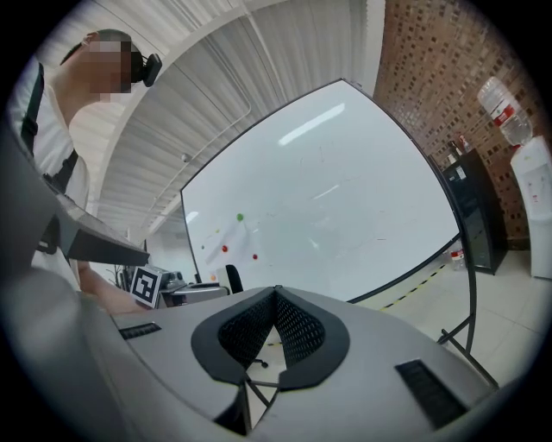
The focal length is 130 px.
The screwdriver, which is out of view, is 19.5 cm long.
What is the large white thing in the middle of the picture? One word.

Whiteboard

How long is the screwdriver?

19.5 cm

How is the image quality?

The image is slightly soft, with strong fisheye distortion and dark corners.

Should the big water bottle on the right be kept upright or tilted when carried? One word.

Upright

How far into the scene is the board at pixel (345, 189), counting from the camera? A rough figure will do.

Depth: 452 mm.

